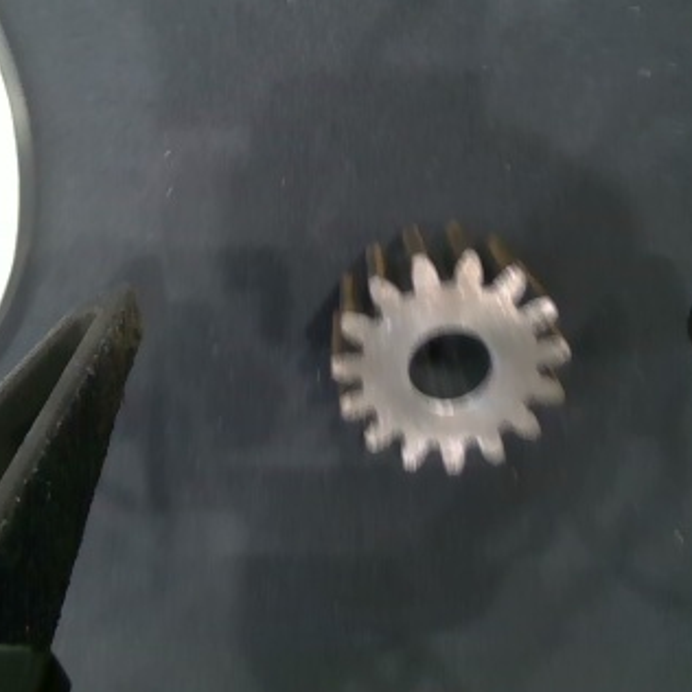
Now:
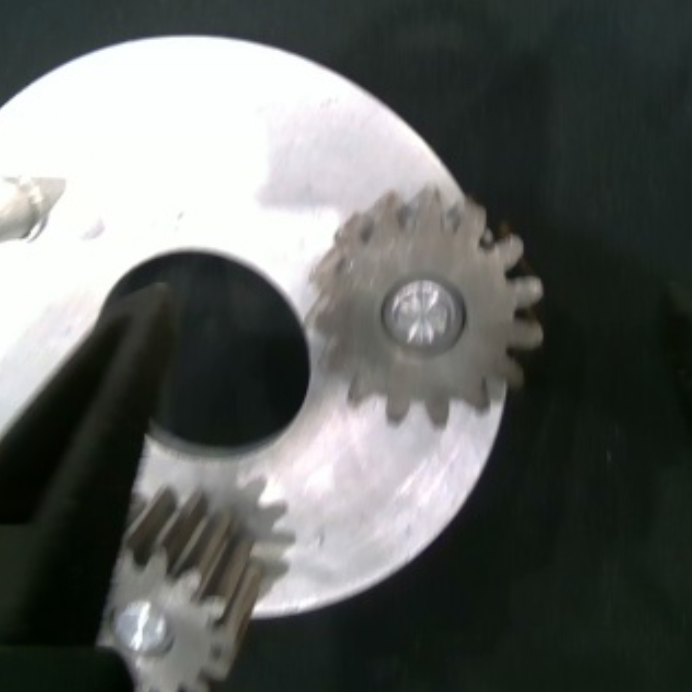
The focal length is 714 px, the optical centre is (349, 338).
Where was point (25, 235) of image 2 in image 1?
out of view
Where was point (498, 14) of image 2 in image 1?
out of view
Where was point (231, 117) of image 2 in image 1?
out of view
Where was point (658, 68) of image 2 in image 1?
out of view
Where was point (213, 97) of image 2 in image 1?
out of view
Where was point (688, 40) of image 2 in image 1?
out of view
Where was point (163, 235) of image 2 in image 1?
out of view
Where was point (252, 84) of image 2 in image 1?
out of view
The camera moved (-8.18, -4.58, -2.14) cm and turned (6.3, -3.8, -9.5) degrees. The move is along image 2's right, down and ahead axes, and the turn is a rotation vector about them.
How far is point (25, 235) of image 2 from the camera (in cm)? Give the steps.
Match in image 1: out of view, so can't triangulate
Depth by eye ≈ 15.7 cm
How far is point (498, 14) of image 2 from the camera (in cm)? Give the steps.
Match in image 1: out of view, so can't triangulate
Depth by eye ≈ 14.2 cm
